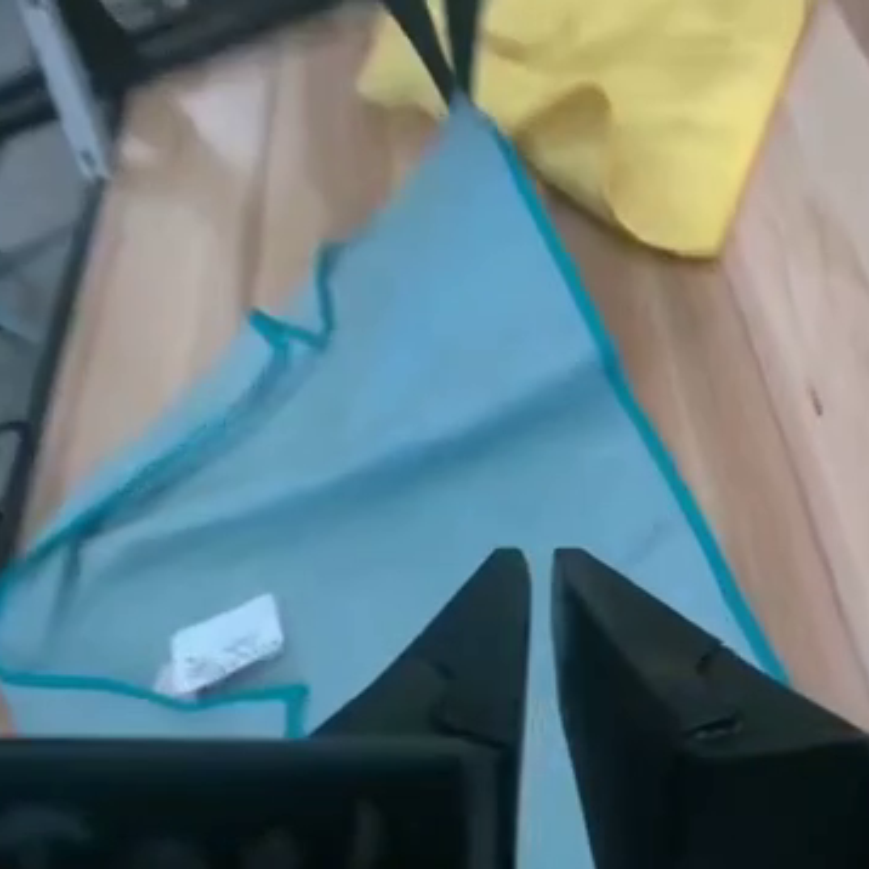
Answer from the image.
Mirror this picture across its vertical midline: is the white tag at pixel x=241, y=639 now left or right of centre?

right

As seen from the camera, a string stretched from the white tag at pixel x=241, y=639 to the gripper would run in which direction, right or left?

right

